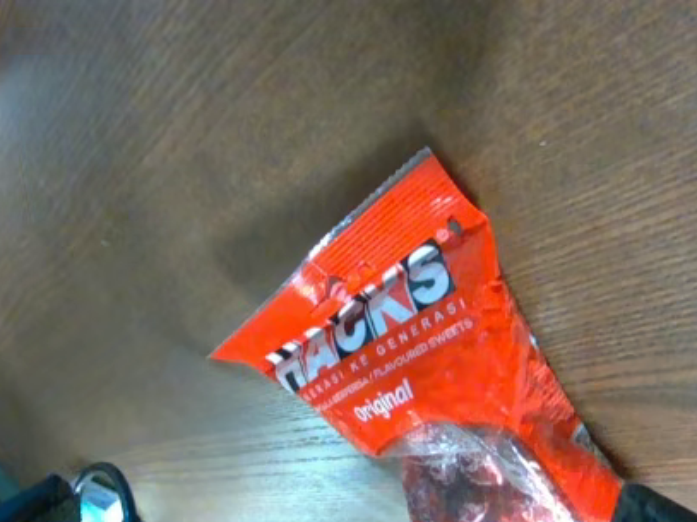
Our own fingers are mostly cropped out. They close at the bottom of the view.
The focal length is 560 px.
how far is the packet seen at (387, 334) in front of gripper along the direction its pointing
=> 4.2 in.
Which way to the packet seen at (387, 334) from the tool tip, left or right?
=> Right.
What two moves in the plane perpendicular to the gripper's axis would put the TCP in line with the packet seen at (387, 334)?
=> 0.6 in right; 0.9 in down.
